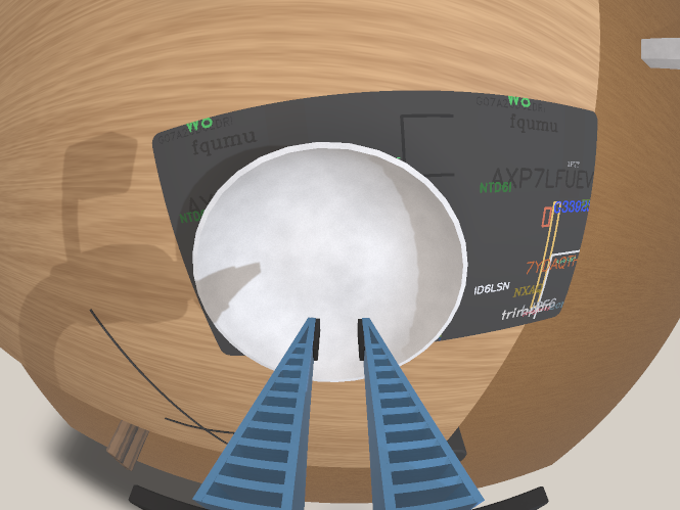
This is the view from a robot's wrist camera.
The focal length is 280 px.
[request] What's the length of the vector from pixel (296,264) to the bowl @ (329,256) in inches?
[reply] ~1.0in
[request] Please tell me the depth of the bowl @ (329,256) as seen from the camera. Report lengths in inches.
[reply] ~7.6in
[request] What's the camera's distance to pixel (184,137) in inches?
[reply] ~6.2in
